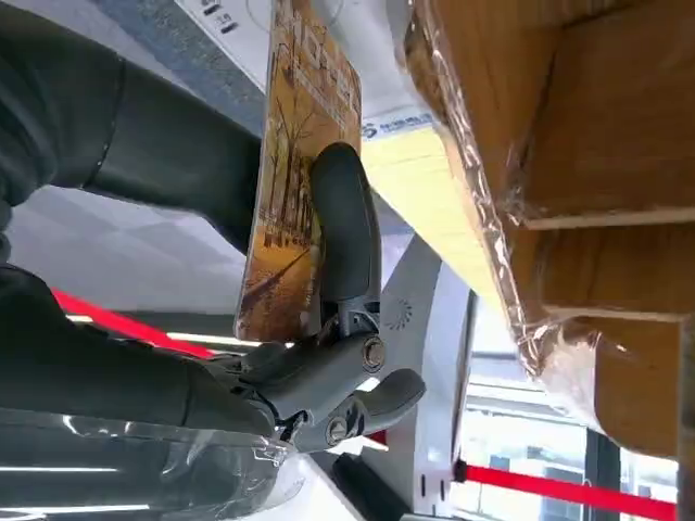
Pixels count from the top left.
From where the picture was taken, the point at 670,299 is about 8.9cm away.
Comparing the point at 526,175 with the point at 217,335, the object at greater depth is the point at 217,335.
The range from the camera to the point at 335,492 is 106.6cm.
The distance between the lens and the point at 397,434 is 118.3cm.
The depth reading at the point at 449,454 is 129.1cm.
